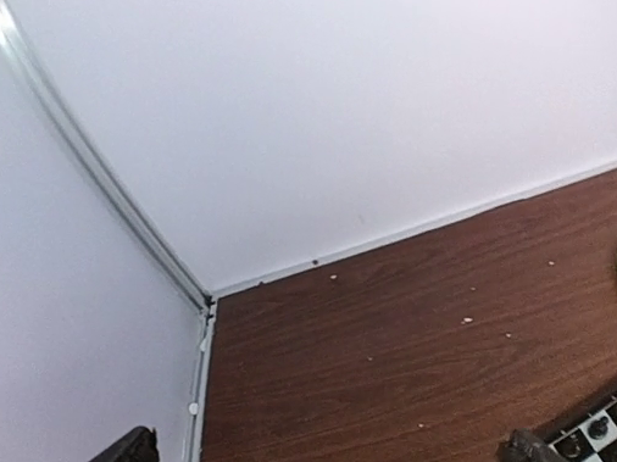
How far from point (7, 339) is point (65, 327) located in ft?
0.274

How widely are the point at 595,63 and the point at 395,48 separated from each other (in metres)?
0.306

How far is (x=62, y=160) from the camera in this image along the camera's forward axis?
0.478 metres

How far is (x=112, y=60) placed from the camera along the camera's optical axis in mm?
457

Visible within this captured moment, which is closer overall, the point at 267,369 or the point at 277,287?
the point at 267,369

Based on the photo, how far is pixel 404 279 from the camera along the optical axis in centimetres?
54.8

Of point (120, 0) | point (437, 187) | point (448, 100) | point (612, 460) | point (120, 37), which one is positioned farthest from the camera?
point (437, 187)

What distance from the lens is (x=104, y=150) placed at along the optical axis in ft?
1.744

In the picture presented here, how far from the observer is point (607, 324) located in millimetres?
370

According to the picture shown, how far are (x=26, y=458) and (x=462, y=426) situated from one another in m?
0.430

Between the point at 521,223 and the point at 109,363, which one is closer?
the point at 109,363

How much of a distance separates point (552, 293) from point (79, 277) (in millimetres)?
576

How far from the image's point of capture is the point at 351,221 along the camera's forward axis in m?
0.623

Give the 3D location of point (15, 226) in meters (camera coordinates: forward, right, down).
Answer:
(0.371, -0.320, -0.008)

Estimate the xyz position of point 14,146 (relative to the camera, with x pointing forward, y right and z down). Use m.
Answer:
(0.395, -0.348, -0.102)

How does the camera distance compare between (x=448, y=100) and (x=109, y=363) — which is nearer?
(x=109, y=363)

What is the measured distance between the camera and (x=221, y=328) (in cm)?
61.3

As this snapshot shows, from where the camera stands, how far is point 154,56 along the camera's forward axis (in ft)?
1.510

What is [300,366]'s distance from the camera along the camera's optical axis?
505 mm

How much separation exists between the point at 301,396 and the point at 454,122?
410 millimetres

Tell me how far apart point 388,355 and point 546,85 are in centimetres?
42.8

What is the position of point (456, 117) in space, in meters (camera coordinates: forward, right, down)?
(0.521, 0.200, -0.156)

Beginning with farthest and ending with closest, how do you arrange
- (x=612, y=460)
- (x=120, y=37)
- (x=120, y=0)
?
1. (x=120, y=37)
2. (x=120, y=0)
3. (x=612, y=460)
